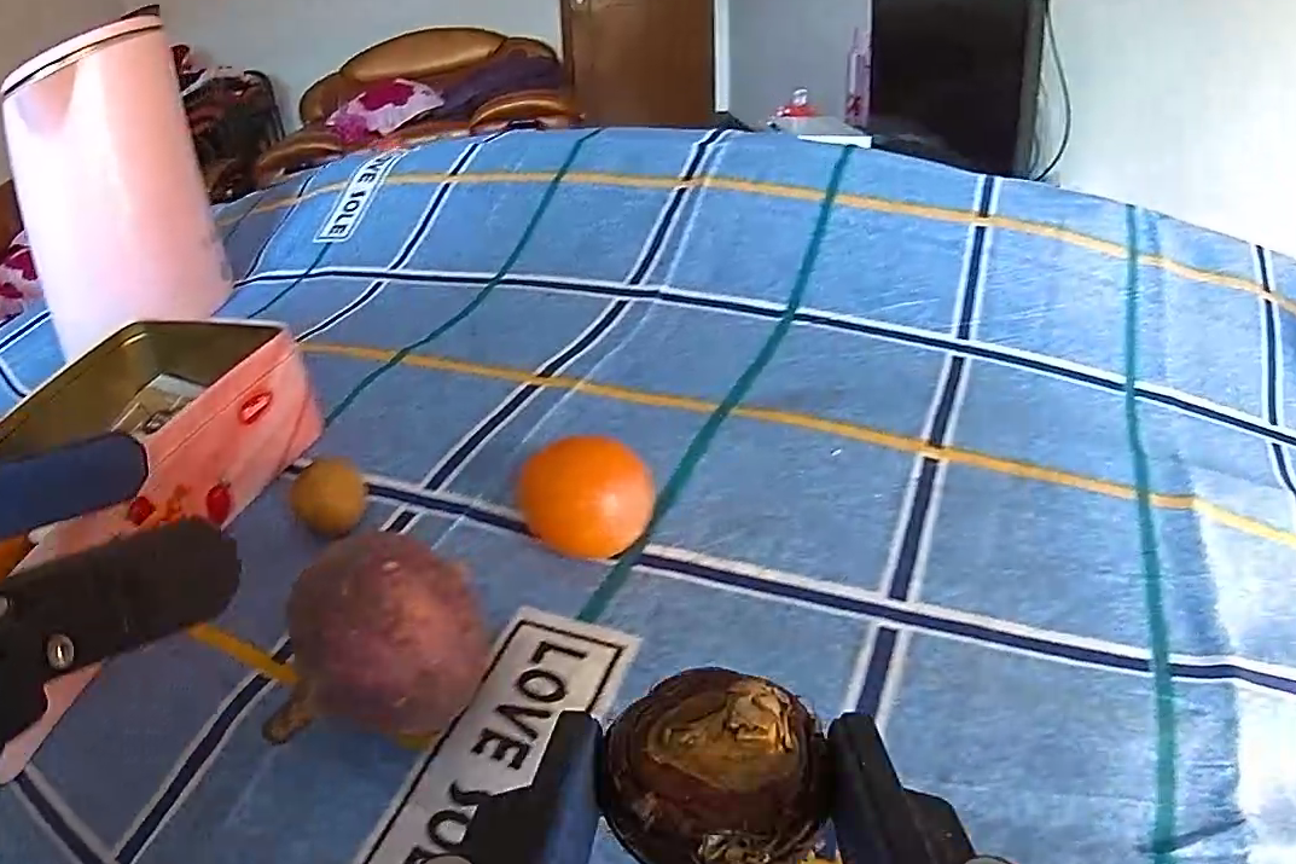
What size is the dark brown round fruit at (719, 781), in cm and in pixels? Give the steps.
Real size ≈ 3.6 cm
Edges: (637, 699), (800, 863)
Size in the image = √((800 - 637)² + (863 - 699)²) = 231 px
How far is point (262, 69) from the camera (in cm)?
296.4
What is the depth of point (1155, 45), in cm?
98.0
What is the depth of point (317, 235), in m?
0.418
